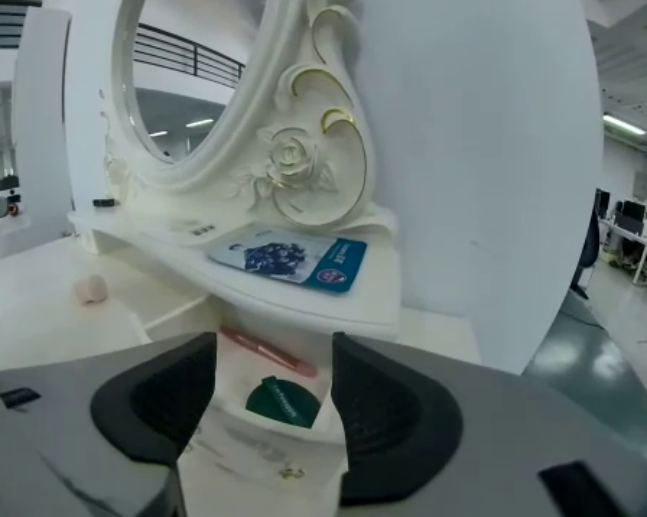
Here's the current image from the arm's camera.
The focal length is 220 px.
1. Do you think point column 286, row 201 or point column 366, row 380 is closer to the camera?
Point column 366, row 380.
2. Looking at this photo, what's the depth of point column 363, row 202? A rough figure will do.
226mm.
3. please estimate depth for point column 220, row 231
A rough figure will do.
254mm.
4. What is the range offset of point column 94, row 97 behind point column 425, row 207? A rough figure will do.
45mm.
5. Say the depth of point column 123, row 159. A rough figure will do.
325mm.
